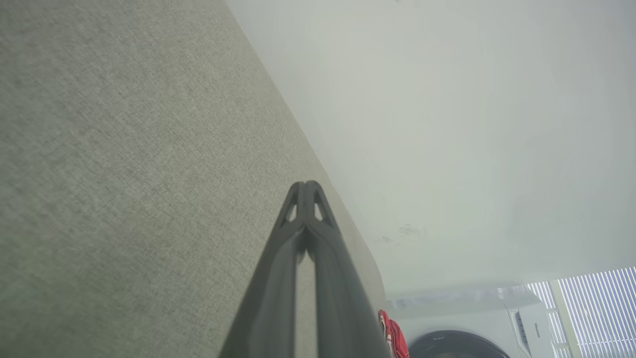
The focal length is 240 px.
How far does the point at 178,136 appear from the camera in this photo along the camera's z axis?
7.26 inches

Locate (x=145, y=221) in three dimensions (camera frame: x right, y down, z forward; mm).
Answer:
(-109, 31, 148)

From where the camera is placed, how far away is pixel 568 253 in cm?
84.5

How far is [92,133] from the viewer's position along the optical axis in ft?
0.436

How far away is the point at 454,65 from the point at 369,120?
0.753 ft

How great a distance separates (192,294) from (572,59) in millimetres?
794

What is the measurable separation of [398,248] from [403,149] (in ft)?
1.551

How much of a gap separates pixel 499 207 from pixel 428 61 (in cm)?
54.9

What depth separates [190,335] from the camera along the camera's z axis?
158mm

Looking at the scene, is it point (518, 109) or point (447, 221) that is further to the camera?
point (447, 221)

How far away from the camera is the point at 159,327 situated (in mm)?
143

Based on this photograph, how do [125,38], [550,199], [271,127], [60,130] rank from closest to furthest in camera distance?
1. [60,130]
2. [125,38]
3. [271,127]
4. [550,199]

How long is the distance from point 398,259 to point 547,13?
89.9 centimetres

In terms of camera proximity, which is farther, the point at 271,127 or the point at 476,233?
the point at 476,233

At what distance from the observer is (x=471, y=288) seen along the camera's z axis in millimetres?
1067

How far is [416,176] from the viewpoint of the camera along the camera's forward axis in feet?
2.448

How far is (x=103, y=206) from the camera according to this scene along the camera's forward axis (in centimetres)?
13.1

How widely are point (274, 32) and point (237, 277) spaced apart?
53.4 centimetres

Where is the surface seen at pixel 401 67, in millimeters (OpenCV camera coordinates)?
(192, -241, 560)

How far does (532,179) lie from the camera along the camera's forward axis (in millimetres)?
694

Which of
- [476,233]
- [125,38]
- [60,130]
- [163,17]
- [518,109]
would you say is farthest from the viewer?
[476,233]

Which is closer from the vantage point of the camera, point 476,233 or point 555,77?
point 555,77

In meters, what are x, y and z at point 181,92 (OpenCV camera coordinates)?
(-0.114, -0.065, 0.197)
